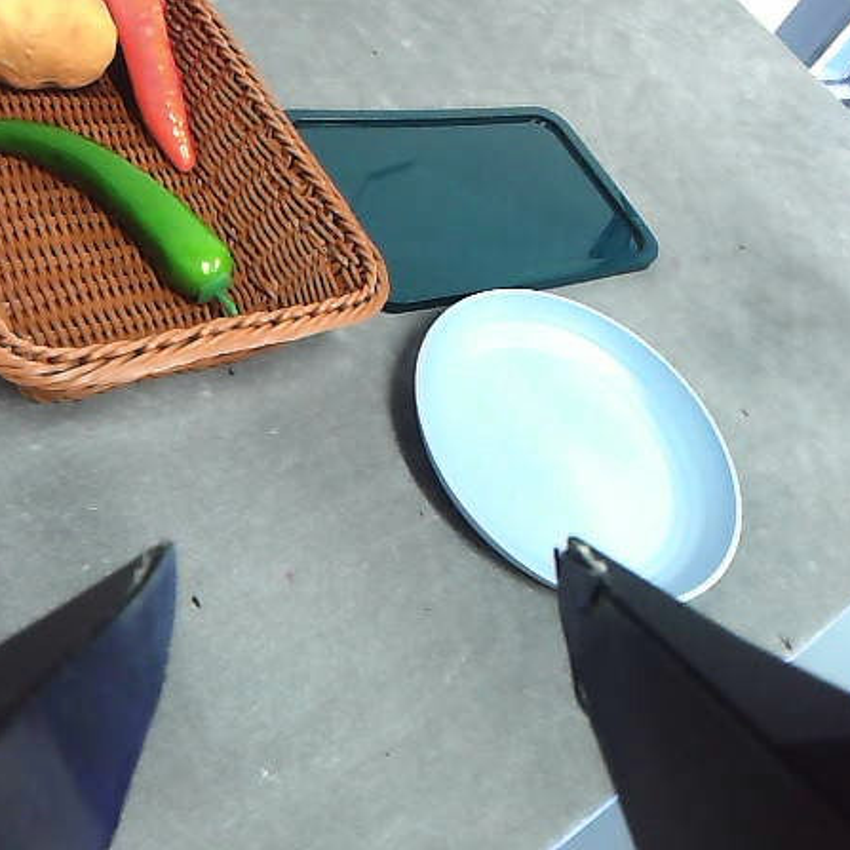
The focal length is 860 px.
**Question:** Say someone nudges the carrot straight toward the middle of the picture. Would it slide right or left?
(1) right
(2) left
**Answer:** 1

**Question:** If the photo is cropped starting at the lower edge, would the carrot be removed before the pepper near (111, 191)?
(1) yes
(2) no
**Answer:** 2

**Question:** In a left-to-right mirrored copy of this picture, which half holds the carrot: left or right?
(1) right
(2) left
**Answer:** 1

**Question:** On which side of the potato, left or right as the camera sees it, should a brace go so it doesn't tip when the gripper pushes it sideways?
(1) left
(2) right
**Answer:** 1

